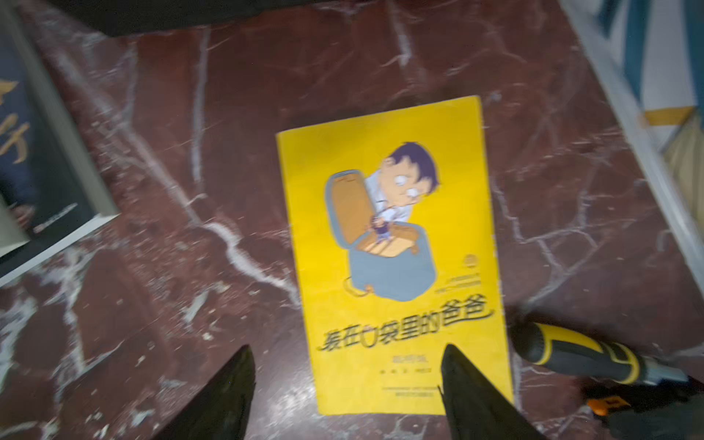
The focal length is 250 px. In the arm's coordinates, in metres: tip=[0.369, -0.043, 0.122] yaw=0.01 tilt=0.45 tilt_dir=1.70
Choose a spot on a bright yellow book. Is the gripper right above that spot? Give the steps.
Bright yellow book: at (387, 179)
Spot straight below the gripper: (354, 286)
Error right in the image ~ 0.024 m
Error up in the image ~ 0.074 m
Image right, in the arm's axes = (cos(yaw), sin(yaw)) = (cos(0.01), sin(0.01)) = (1.000, 0.010)
Image up, in the arm's axes = (-sin(yaw), cos(yaw)) = (-0.010, 1.000)
Move = error right * image right + error up * image up = 0.024 * (1.000, 0.010) + 0.074 * (-0.010, 1.000) = (0.023, 0.074) m
New position = tip + move = (0.369, -0.043) + (0.023, 0.074) = (0.392, 0.031) m
Distance to move = sqrt(0.023**2 + 0.074**2) = 0.077 m
Lined up (within 0.02 m)? 0.077 >= 0.02, so no
